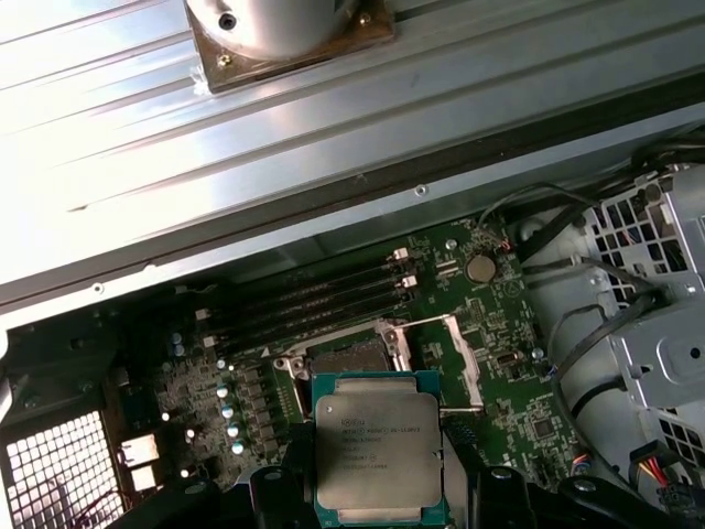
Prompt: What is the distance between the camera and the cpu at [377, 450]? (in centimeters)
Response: 14.5 cm.

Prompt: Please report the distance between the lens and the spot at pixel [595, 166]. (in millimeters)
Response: 288 mm.

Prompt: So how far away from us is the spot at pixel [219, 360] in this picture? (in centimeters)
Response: 31.3 cm.

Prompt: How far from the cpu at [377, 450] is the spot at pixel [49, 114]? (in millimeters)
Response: 377 mm.

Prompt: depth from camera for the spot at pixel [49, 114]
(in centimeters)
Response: 35.0 cm.

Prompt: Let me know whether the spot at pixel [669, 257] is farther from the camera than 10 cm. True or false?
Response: True.

